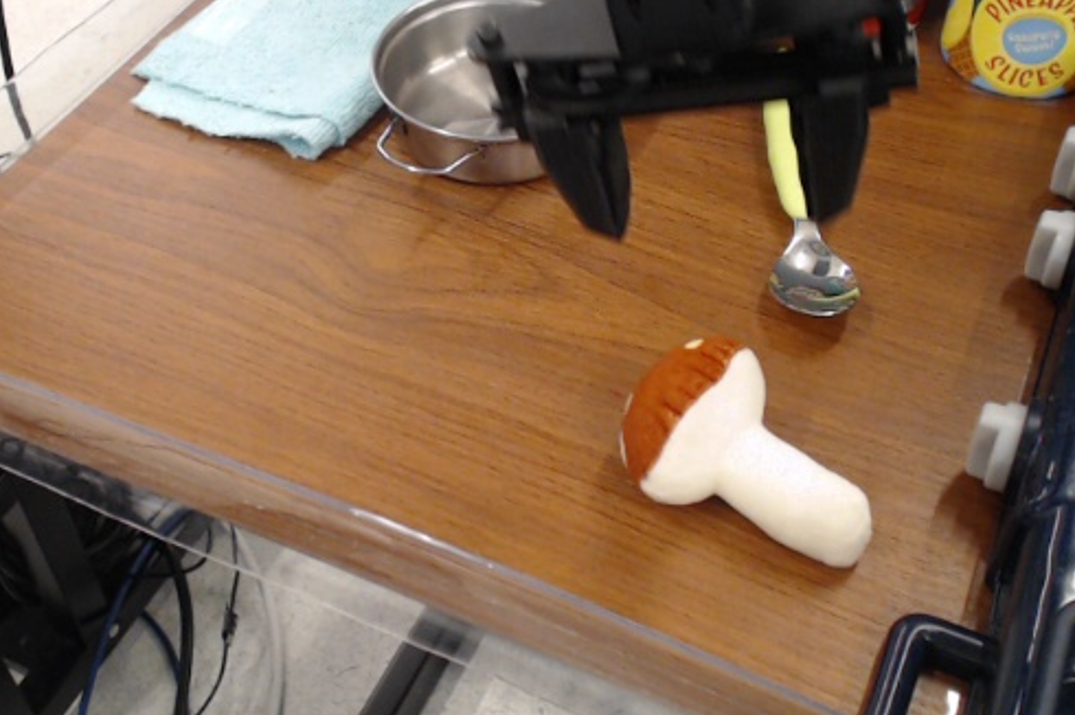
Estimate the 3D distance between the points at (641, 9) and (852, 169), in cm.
7.0
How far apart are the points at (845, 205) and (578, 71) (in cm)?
7.5
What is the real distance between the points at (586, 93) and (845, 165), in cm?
6.4
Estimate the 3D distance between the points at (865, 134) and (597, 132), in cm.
6.3
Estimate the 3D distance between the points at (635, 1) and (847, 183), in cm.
7.6
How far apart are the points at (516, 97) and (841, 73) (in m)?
0.078
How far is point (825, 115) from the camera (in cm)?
30.6
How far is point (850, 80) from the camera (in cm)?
30.0
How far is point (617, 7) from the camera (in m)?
0.289
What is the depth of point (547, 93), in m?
0.318
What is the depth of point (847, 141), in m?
0.312
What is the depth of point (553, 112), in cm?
31.5
